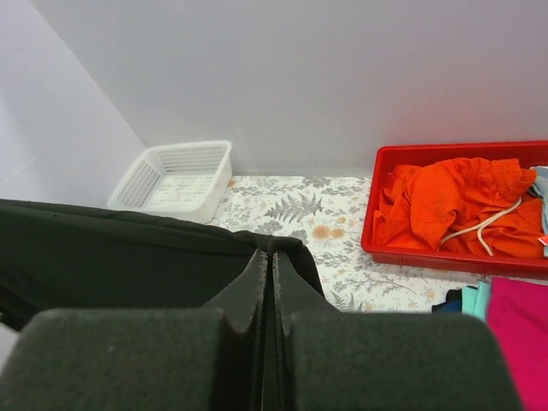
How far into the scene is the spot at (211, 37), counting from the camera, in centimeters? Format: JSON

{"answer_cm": 72.8}

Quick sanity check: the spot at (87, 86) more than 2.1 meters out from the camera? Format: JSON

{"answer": false}

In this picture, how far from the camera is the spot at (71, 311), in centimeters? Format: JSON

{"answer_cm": 3.5}

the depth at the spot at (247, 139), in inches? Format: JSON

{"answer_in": 37.2}

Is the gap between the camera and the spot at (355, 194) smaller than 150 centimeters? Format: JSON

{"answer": true}

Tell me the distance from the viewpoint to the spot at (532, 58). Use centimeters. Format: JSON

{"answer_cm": 57.0}

